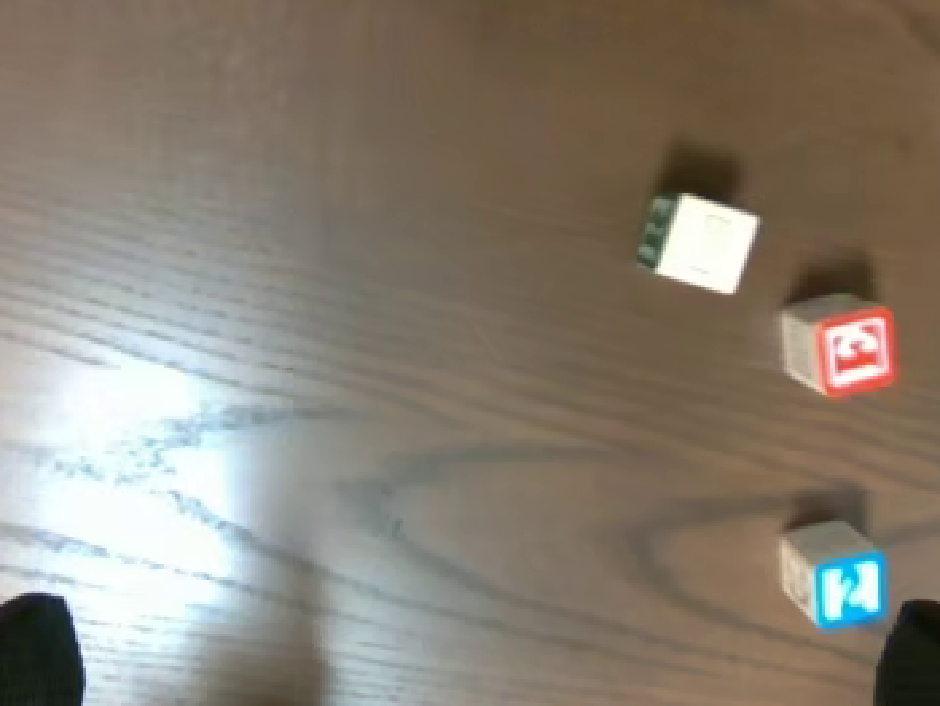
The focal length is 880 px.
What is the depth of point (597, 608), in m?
0.371
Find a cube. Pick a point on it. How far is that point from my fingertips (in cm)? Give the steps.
Where the fingertips would meet: pixel (462, 642), depth ~ 9.5 cm
Cube: pixel (831, 562), depth ~ 34.8 cm
Forward = object depth - fingertip depth = 34.8 - 9.5 = 25.3 cm
Right of the fingertips ~ 14.5 cm
Down from the fingertips ~ 5.8 cm
Distance = sqrt(forward**2 + right**2 + down**2) = sqrt(25.3**2 + 14.5**2 + 5.8**2) = 29.7 cm
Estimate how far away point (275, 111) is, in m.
0.309
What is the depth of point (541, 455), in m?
0.352
